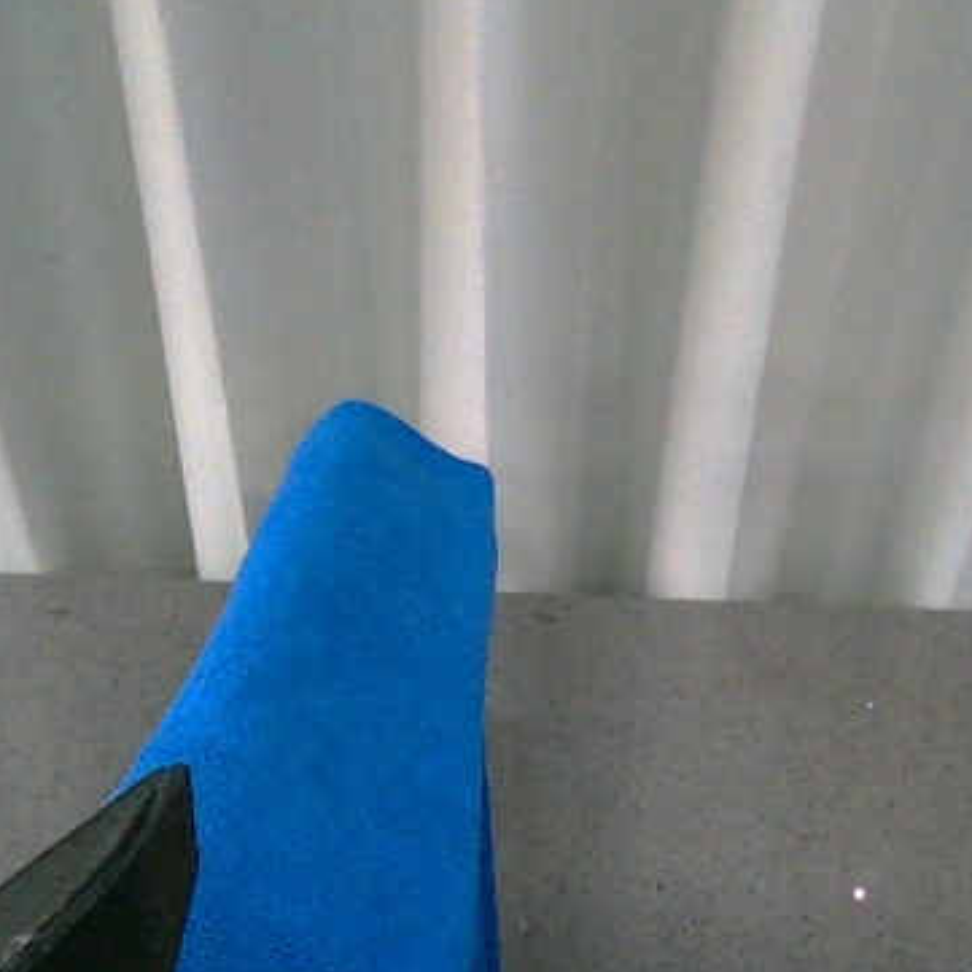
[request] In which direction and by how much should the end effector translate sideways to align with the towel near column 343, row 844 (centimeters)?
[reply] left 5.9
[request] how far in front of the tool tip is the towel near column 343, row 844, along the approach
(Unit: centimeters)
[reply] 14.6
